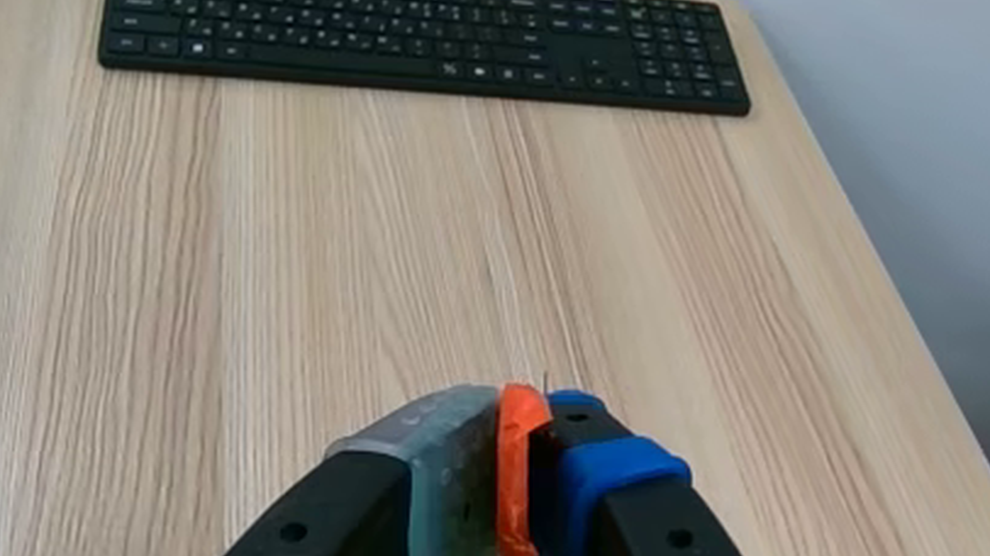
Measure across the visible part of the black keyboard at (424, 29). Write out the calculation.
Real span ≈ 41.8 cm
Endpoints: (105, 2), (734, 56)
Apparent span = √((734 - 105)² + (56 - 2)²) = 631 px
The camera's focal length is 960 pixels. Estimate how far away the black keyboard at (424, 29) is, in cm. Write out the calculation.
Distance = focal length · real span / apparent span = 960 · 41.8 / 631 = 63.6 cm
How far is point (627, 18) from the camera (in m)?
0.695
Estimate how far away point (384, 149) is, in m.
0.573
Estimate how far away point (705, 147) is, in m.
0.646
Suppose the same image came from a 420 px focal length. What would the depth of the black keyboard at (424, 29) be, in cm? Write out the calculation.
Distance = focal length · real span / apparent span = 420 · 41.8 / 631 = 27.8 cm
